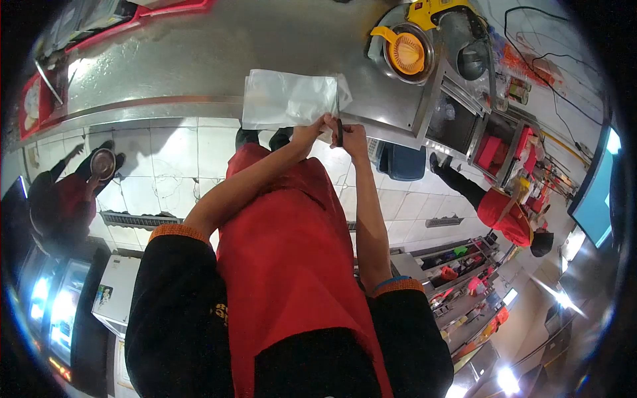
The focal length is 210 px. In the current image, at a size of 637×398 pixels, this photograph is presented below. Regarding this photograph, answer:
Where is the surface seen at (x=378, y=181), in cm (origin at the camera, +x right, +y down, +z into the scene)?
(61.4, -17.4, 188.4)

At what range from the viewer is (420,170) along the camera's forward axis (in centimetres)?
121.2

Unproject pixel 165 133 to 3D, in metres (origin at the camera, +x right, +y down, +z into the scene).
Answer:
(-1.050, -0.471, 1.109)

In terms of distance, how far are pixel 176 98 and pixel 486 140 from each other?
6.854ft

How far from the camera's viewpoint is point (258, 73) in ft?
1.444

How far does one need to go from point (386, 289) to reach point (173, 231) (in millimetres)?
388

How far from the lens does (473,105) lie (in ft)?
2.287

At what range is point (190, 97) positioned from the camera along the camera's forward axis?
1.378ft

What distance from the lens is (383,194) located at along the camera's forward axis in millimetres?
1995

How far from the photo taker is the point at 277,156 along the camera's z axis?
1.450 feet

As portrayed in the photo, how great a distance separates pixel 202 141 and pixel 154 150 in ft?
1.355

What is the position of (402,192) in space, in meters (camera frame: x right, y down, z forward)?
(0.943, -0.087, 2.060)

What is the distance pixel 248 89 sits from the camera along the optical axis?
45.6 cm

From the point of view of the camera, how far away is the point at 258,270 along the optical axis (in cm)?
24.1

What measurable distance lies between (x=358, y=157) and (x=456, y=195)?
8.980 feet

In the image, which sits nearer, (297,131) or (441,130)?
(297,131)

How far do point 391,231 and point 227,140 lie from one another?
6.799 ft

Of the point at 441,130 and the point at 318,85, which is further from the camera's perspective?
the point at 441,130

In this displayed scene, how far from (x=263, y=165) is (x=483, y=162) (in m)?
1.922

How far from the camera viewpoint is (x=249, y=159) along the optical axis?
0.527 m
